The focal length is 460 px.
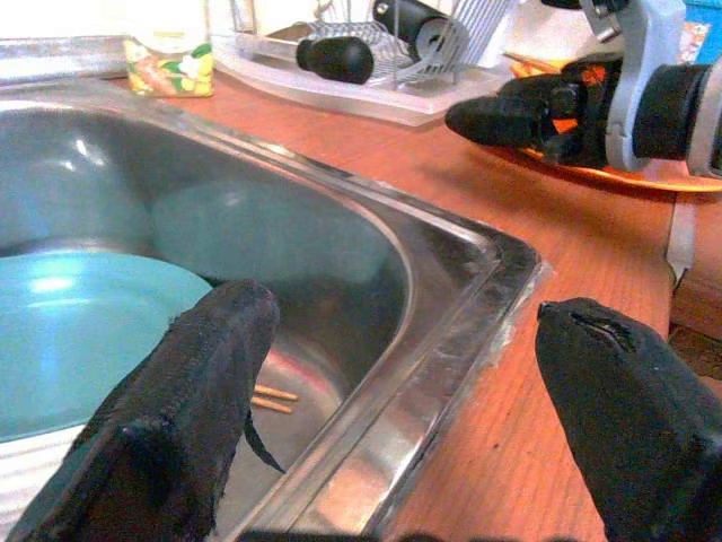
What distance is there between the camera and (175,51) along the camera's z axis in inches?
15.74

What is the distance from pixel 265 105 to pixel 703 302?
0.391m

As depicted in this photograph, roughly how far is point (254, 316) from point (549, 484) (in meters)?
0.118

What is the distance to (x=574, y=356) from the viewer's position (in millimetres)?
86

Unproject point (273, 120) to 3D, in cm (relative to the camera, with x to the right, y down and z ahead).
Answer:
(-8.2, -14.1, 40.7)

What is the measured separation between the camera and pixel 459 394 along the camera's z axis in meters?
0.169

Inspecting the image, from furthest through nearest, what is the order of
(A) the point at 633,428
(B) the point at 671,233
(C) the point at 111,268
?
(C) the point at 111,268, (B) the point at 671,233, (A) the point at 633,428

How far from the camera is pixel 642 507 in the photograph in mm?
67

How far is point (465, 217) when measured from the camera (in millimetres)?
274

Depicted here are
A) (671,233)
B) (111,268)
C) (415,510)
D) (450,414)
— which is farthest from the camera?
(111,268)

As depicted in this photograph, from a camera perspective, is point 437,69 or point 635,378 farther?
point 437,69

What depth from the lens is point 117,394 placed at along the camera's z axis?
0.064m

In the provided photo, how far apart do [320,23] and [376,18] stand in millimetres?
141

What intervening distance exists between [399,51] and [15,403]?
0.519 m

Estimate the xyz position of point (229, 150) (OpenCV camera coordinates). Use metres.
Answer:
(-0.098, -0.091, 0.327)

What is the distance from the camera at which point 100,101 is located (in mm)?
371

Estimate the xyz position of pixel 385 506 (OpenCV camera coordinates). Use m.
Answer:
(0.006, 0.067, 0.131)

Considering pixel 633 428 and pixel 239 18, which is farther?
pixel 239 18

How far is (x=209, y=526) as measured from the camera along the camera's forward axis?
0.072 meters

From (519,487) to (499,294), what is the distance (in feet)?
0.313

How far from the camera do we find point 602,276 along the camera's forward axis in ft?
0.838

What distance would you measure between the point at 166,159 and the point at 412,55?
0.336 metres

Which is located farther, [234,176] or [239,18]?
[239,18]
